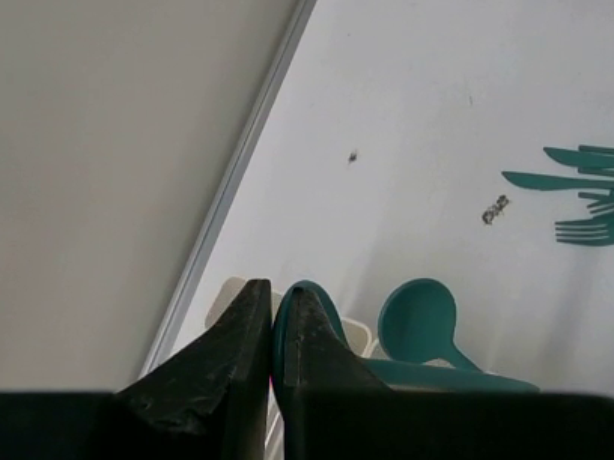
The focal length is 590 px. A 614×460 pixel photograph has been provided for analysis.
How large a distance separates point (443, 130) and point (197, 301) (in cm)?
33.0

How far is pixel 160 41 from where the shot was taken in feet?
2.082

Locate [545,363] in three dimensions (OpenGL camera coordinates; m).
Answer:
(0.178, -0.100, -0.440)

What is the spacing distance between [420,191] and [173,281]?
0.335 meters

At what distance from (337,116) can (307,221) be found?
0.404ft

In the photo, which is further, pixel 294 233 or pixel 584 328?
pixel 294 233

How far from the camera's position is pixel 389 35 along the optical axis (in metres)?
0.644

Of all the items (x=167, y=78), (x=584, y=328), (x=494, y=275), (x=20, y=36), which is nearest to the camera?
(x=584, y=328)

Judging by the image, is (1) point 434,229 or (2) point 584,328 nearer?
(2) point 584,328

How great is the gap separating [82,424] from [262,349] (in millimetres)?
75

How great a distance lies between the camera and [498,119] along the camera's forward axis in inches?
20.96

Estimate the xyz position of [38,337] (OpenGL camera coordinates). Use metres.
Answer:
(-0.276, -0.111, -0.604)

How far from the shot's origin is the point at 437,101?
578 mm

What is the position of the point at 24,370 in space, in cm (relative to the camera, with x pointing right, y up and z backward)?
(-28.9, -14.4, -60.0)

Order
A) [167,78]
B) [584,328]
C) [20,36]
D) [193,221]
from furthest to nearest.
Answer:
[193,221] → [167,78] → [20,36] → [584,328]

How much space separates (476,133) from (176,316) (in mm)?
396

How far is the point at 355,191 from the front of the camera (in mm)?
599

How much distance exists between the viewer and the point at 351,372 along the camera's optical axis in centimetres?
9.0

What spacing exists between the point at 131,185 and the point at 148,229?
58 millimetres

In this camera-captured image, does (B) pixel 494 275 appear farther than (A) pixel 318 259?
No

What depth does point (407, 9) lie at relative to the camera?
25.29 inches

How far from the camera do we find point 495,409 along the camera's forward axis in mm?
34

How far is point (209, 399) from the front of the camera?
7.7 centimetres
